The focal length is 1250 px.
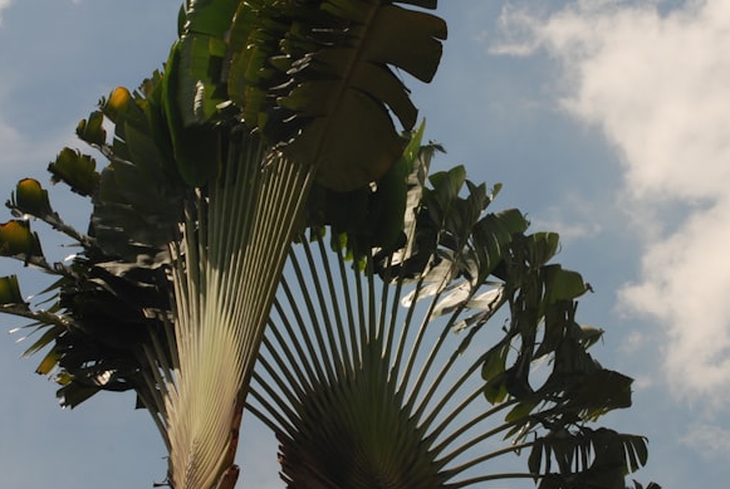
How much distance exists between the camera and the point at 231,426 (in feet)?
29.4

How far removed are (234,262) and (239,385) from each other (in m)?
1.10

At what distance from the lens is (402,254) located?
12.1 m

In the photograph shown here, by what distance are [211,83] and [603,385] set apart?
4.41 meters

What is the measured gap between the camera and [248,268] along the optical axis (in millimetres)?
9701

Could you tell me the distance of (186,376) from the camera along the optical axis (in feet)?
31.4

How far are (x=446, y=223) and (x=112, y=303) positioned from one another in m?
3.26

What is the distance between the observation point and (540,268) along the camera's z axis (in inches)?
453

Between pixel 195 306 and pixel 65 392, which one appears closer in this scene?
pixel 195 306

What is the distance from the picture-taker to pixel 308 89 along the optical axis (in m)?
9.64

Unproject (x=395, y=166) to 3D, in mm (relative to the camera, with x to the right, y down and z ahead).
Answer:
(278, -718, 11545)

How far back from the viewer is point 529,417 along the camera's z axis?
11.4 metres

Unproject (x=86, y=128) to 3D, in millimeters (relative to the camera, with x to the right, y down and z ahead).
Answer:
(-2660, -1102, 12046)

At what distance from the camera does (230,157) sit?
415 inches

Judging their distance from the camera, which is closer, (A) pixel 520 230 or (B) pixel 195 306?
(B) pixel 195 306

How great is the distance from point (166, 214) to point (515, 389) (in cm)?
351

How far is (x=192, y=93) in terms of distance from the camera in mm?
10803

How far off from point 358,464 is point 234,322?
1682 millimetres

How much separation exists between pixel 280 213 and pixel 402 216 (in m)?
1.75

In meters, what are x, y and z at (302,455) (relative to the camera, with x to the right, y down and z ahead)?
(-0.51, 1.71, 10.10)
